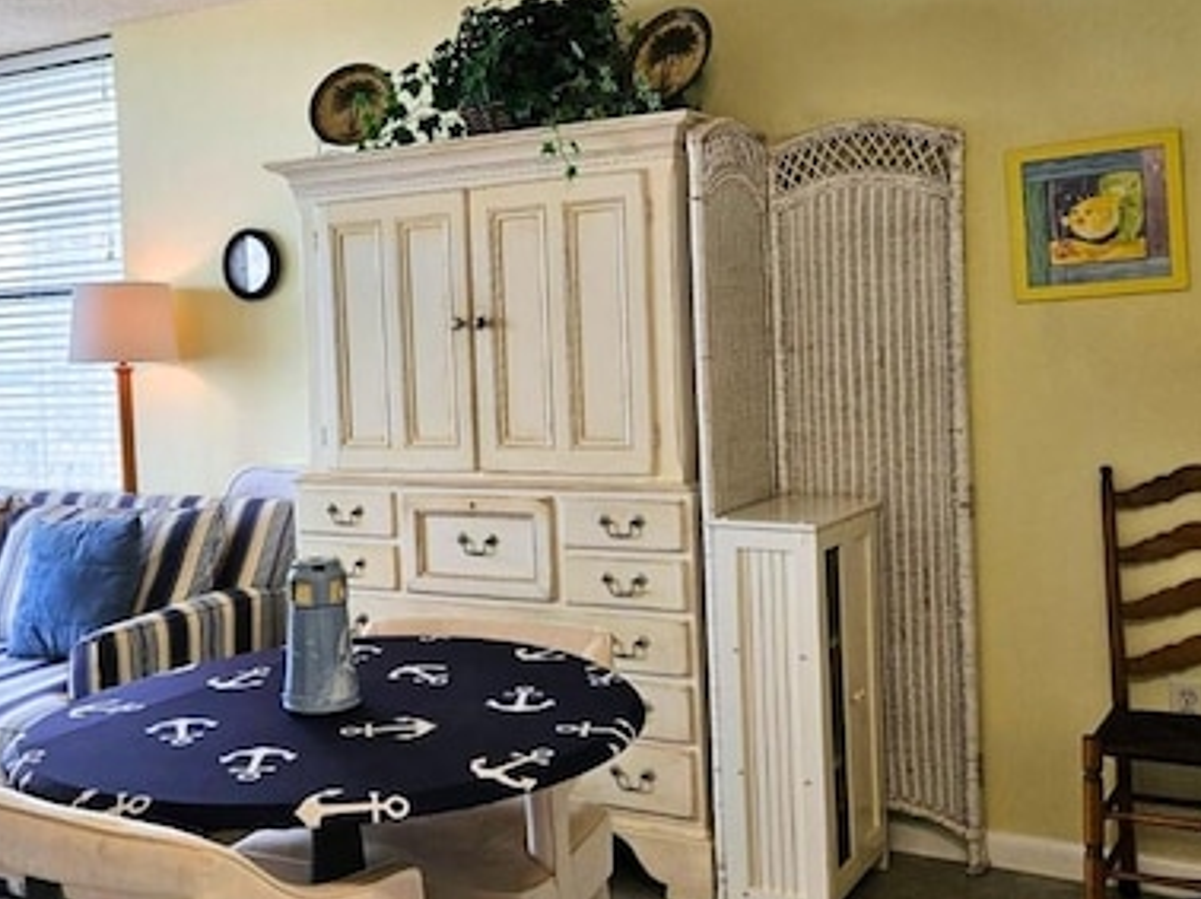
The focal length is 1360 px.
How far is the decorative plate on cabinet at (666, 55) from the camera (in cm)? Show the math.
Opposite edges: (671, 7), (671, 104)
True size ~ 24.5 cm
Apparent size = 104 - 7 = 97 px
Distance from the camera = focal length * true size / apparent size = 1360 * 24.5 / 97 = 343.5 cm
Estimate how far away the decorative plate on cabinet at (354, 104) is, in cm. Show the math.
Opposite edges: (307, 105), (388, 104)
True size ~ 23.7 cm
Apparent size = sqrt((388 - 307)**2 + (105 - 104)**2) = 81 px
Distance from the camera = focal length * true size / apparent size = 1360 * 23.7 / 81 = 397.9 cm
